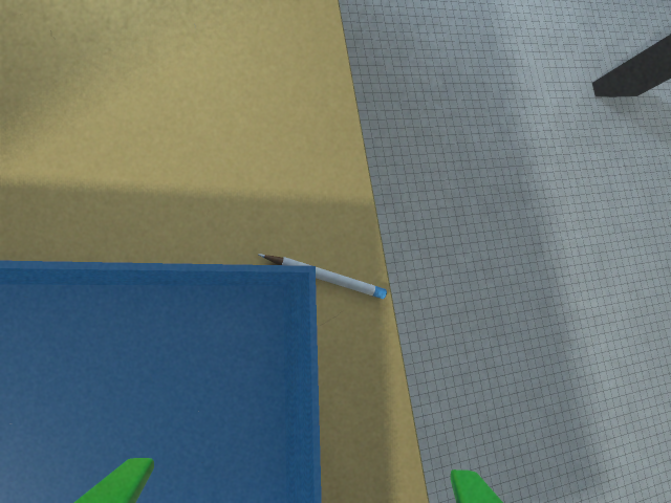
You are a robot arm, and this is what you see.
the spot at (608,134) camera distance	1.5m
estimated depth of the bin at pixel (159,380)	0.4m
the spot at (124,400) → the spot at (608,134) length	1.5m
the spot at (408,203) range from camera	1.3m
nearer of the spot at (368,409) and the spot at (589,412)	the spot at (368,409)
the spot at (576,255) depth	1.4m
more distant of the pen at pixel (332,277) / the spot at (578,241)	the spot at (578,241)
